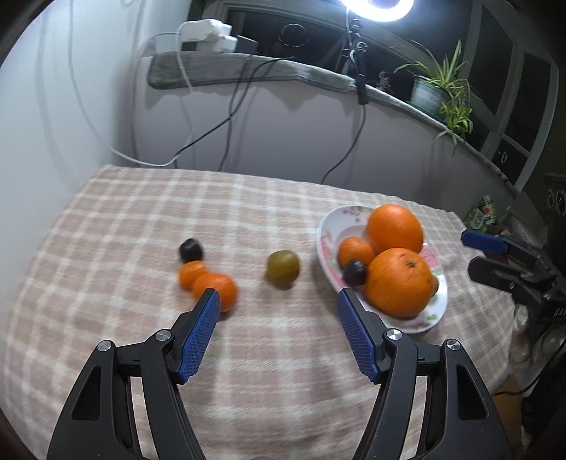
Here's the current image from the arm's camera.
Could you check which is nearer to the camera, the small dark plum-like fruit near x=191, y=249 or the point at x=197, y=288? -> the point at x=197, y=288
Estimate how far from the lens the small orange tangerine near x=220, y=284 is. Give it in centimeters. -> ~16 centimeters
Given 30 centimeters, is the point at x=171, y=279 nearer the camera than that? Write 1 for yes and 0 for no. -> 1
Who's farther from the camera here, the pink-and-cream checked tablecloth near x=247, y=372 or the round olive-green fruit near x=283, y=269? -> the round olive-green fruit
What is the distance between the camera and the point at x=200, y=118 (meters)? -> ~0.40 meters
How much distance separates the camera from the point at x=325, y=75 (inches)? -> ~14 inches
